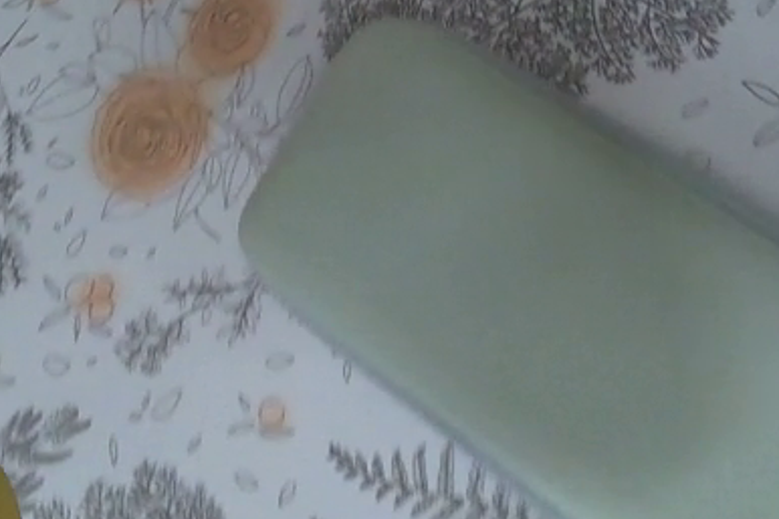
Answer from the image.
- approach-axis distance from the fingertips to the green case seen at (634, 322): 6.2 cm
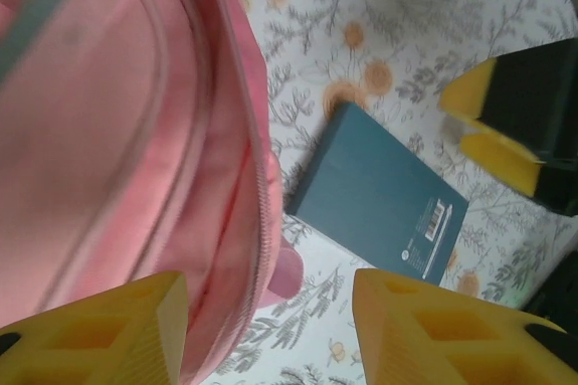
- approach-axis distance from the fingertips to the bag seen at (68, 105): 6.7 cm
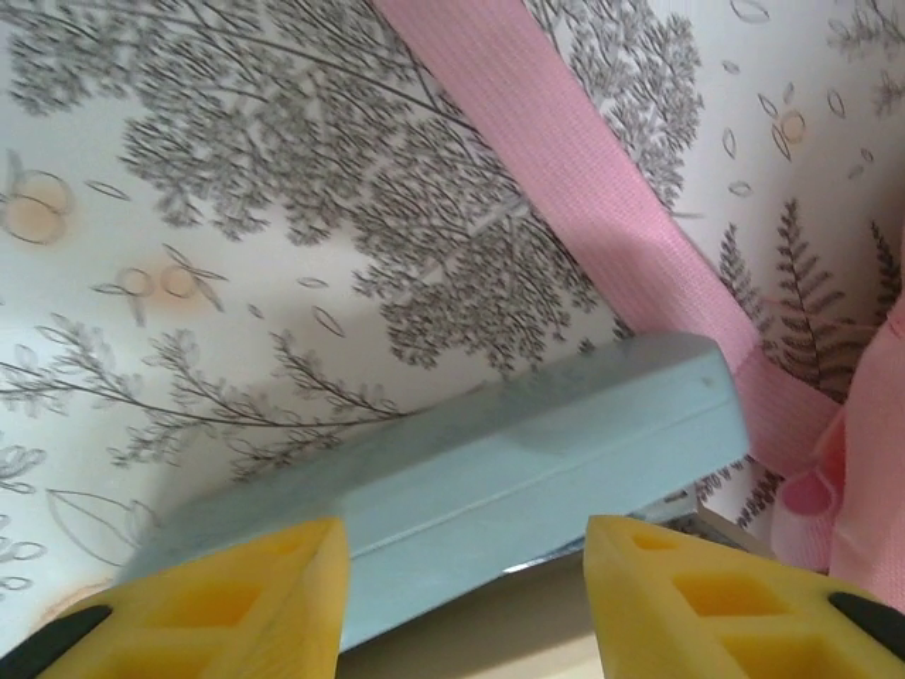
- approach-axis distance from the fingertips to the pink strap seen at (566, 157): 6.9 cm
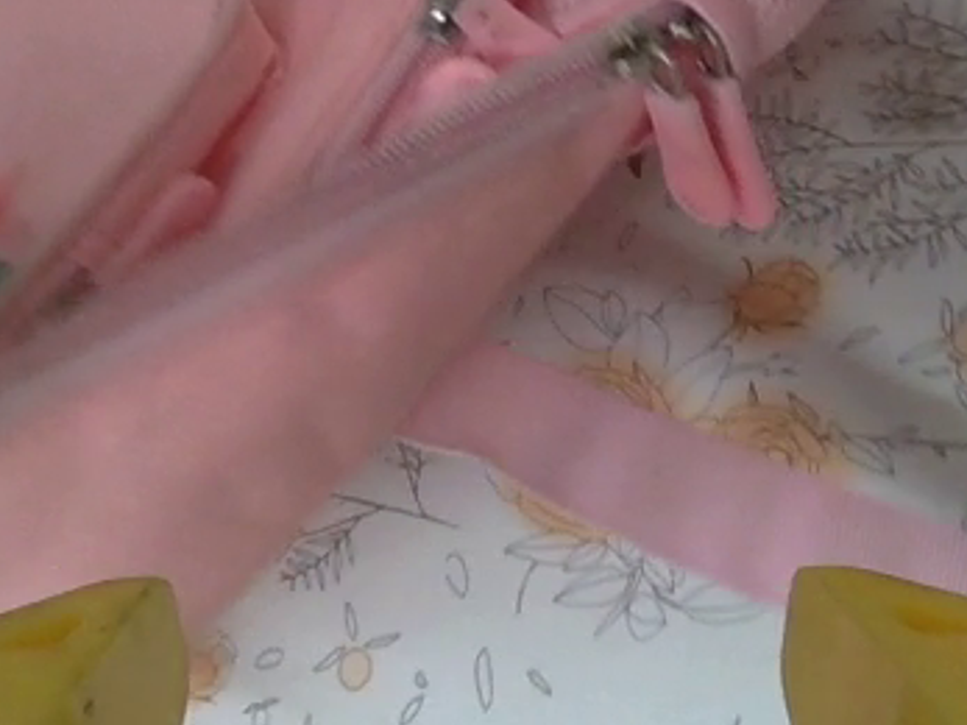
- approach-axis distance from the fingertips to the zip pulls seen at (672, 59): 10.0 cm
